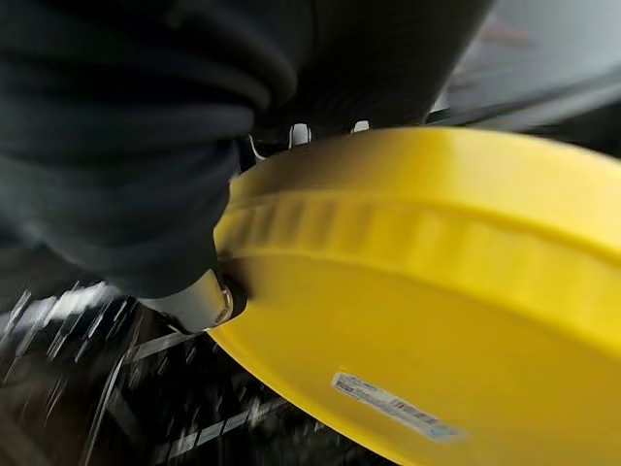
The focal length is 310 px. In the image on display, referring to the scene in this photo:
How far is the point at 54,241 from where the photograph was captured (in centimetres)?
6.0

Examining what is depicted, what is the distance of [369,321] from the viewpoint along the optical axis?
105 millimetres

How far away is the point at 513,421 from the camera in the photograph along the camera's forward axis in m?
0.11

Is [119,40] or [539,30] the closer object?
[119,40]

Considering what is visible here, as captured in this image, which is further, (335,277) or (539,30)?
(539,30)

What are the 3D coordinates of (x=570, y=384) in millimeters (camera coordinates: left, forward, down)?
(-76, 85, 38)

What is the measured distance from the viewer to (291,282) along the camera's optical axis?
105 mm

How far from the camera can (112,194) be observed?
0.172 ft

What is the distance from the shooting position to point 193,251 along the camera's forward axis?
0.07 meters

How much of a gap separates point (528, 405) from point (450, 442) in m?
0.08

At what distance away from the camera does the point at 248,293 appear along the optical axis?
124 millimetres

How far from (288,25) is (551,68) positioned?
0.828ft

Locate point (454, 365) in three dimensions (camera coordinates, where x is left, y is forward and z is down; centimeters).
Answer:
(-5.3, 10.3, 3.9)

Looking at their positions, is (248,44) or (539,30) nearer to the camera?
(248,44)

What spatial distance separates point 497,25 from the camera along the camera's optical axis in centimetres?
19.7

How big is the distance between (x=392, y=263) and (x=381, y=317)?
0.04 metres

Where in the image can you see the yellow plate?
(427, 321)

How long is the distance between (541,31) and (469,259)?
0.809 ft
